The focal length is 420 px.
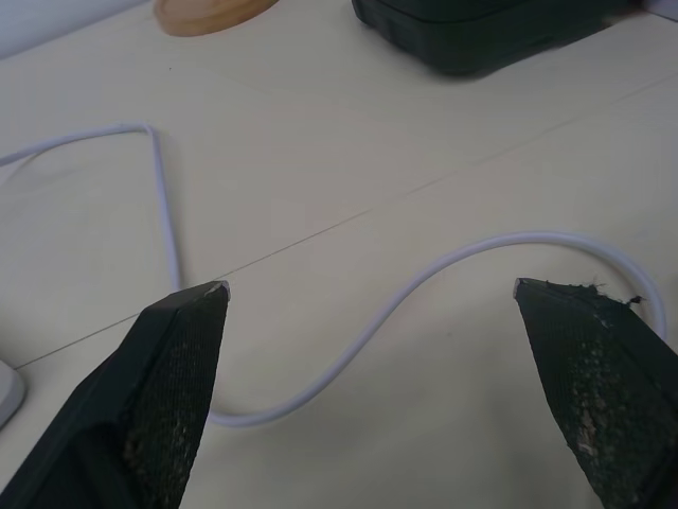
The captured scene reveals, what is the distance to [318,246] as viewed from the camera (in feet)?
0.587

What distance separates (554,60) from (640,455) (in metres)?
0.222

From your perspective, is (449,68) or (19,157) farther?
(19,157)

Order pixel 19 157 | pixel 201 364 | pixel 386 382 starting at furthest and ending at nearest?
pixel 19 157 > pixel 386 382 > pixel 201 364

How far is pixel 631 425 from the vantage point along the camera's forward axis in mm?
63

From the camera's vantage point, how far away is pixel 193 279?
18.6 cm

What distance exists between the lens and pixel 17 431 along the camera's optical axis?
0.530 ft

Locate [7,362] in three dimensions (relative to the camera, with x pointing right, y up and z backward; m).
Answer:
(-0.148, -0.047, -0.184)

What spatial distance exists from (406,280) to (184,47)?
327 mm

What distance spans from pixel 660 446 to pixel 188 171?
0.230 meters

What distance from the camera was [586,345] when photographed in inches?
2.87

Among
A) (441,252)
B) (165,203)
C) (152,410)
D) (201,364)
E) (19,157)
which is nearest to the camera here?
(152,410)

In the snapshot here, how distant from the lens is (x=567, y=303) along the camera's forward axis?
79 mm

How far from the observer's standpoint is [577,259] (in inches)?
5.66

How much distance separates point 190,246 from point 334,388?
107 mm

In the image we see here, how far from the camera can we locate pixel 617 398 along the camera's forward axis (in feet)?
0.216

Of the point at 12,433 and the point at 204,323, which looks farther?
the point at 12,433

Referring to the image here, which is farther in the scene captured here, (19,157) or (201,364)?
(19,157)

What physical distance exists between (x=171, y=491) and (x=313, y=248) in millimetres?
119

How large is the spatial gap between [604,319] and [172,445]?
7.5 centimetres

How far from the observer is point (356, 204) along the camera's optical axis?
18.7 cm

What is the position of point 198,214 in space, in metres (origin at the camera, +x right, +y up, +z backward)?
(-0.071, 0.021, -0.211)

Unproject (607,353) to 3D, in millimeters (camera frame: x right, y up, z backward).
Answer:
(44, -16, -68)
